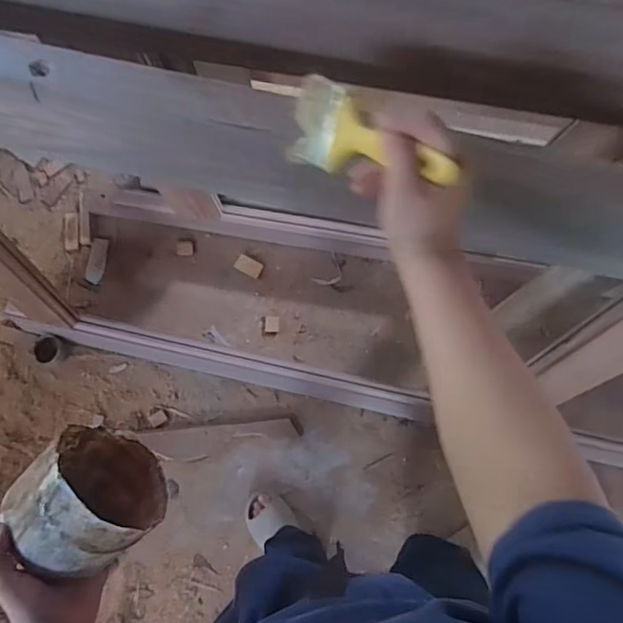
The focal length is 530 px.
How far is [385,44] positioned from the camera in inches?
25.94

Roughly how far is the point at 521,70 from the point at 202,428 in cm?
109.0

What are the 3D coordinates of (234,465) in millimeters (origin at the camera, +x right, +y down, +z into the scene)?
(-208, 419, 1362)

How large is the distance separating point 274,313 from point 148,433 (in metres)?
0.475

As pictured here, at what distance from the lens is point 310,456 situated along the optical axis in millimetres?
1372

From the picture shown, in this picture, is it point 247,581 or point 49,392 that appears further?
point 49,392

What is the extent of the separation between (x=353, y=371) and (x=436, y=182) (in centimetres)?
105.0

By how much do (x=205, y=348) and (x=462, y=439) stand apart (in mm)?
1148

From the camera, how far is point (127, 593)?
1.263 metres

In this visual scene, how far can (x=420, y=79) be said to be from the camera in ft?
2.199

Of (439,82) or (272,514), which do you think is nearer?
(439,82)

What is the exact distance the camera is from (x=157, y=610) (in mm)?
1260

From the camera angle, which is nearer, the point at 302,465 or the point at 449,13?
the point at 449,13

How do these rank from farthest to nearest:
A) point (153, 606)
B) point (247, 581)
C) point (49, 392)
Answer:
point (49, 392)
point (153, 606)
point (247, 581)

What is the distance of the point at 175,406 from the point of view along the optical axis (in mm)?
1400

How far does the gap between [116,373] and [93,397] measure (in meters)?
0.088

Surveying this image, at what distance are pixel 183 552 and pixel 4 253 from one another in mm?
832

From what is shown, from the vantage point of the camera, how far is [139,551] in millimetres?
1288

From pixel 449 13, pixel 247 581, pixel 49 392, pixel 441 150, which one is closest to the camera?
pixel 441 150

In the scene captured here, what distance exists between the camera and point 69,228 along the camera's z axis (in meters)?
1.537

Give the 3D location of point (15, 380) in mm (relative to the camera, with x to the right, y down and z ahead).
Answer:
(-811, 197, 1407)

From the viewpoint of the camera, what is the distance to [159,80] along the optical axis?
1.906 feet

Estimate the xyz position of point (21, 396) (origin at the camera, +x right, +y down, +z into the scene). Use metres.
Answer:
(-0.790, 0.239, 1.392)
